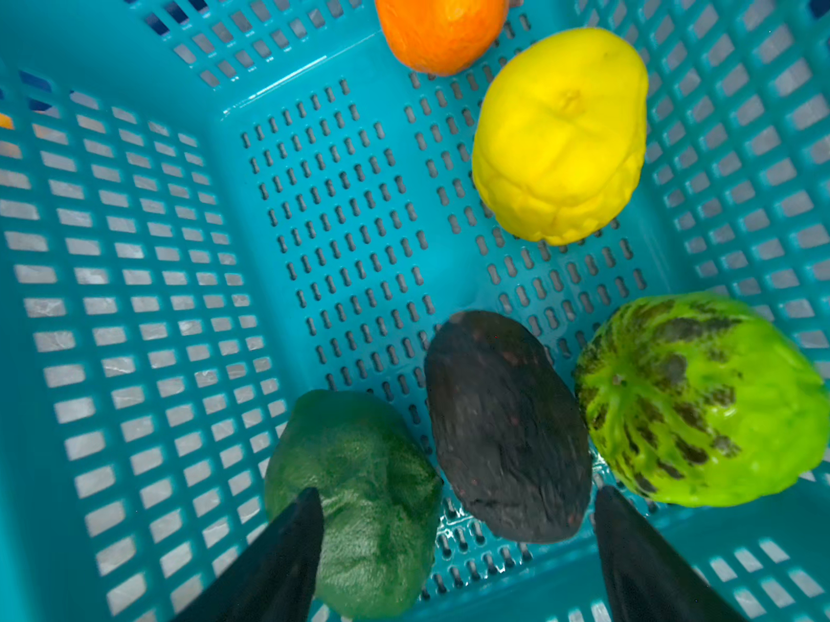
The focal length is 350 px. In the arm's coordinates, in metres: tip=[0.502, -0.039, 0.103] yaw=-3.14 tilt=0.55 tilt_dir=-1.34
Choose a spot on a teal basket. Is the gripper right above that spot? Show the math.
Teal basket: pixel (104, 272)
Where the gripper would land: (464, 472)
Offset right in the image ≈ -0.129 m
Offset up in the image ≈ 0.063 m
Image right, in the arm's axes = (cos(yaw), sin(yaw)) = (cos(-3.14), sin(-3.14)) = (-1.000, -0.002)
Image up, in the arm's axes = (-sin(yaw), cos(yaw)) = (0.002, -1.000)
Move = offset right × image right + offset up × image up = -0.129 × (-1.000, -0.002) + 0.063 × (0.002, -1.000) = (0.129, -0.063) m
Goal = tip + move = (0.502, -0.039) + (0.129, -0.063) = (0.631, -0.102) m
Length of the move = √(0.129² + (-0.063)²) = 0.144 m
Lined up (within 0.02 m)? 0.144 ≥ 0.02, so no
